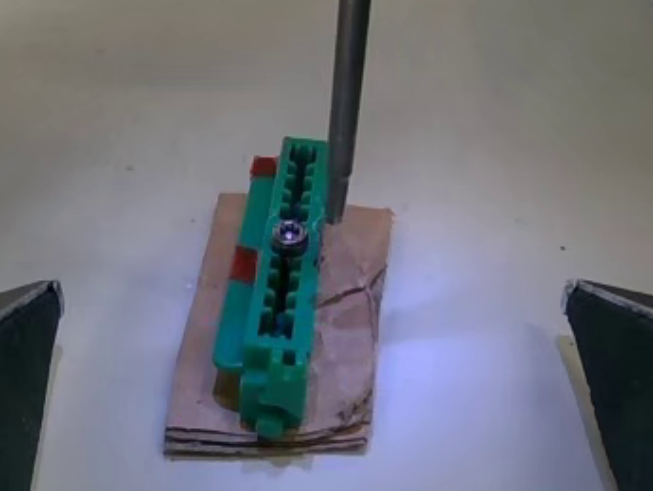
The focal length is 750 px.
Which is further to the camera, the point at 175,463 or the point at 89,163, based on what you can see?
the point at 89,163

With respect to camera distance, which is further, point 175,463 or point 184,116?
point 184,116

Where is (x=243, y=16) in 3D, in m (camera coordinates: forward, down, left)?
(0.174, -0.054, 0.020)

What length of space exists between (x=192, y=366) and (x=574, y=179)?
0.08 meters

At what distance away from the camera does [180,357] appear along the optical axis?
10.0cm

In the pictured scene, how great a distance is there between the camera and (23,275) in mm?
112

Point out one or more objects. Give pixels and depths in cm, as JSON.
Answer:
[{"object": "small green-and-tan box", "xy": [284, 292], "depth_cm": 9.8}]

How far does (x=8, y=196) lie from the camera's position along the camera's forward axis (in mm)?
125

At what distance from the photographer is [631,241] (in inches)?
4.92

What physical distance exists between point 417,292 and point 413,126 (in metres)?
0.04

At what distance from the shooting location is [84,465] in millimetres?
91

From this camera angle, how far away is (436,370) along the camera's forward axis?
0.10 m

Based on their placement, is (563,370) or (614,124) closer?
(563,370)

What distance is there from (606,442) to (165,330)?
0.06 meters

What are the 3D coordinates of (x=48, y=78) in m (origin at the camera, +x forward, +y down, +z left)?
(0.152, -0.035, 0.059)

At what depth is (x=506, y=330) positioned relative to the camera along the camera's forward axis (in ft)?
0.36

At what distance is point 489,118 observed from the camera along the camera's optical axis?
149 millimetres

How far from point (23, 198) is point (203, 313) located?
0.04 m
